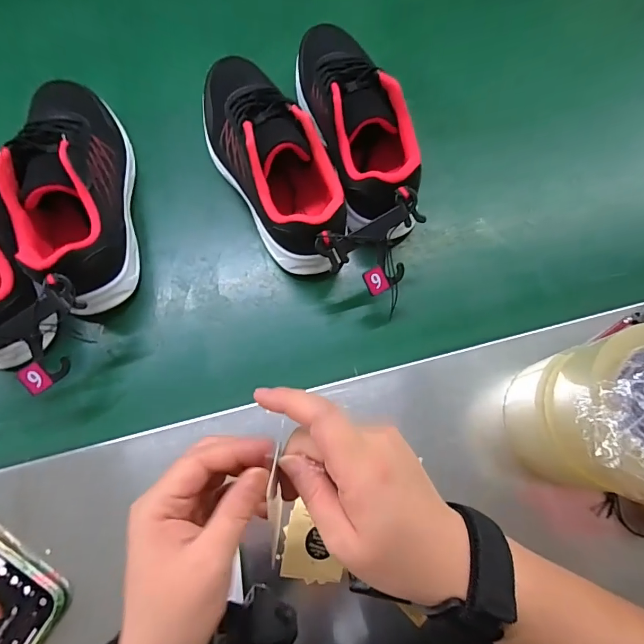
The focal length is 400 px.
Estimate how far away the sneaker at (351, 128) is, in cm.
42.5
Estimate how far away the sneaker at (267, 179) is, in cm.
40.8
